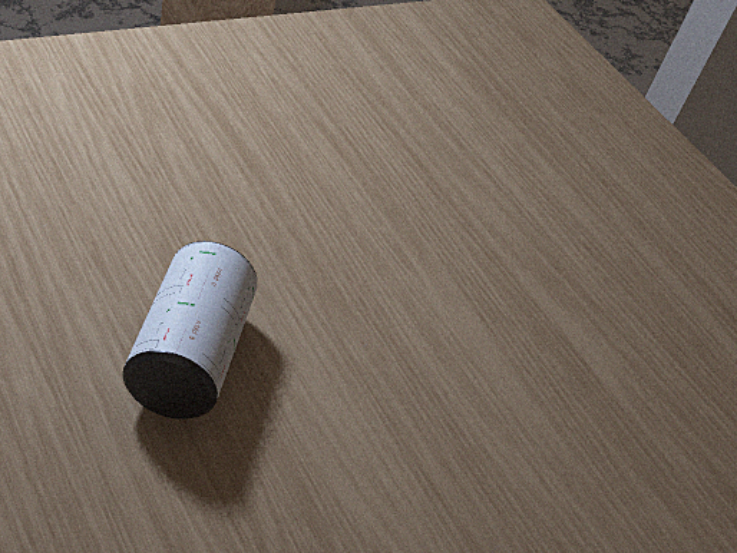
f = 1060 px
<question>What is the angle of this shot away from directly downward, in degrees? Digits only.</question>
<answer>48</answer>
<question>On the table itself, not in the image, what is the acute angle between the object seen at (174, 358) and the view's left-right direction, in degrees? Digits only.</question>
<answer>80</answer>
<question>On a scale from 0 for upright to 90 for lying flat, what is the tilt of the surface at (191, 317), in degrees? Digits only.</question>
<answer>88</answer>
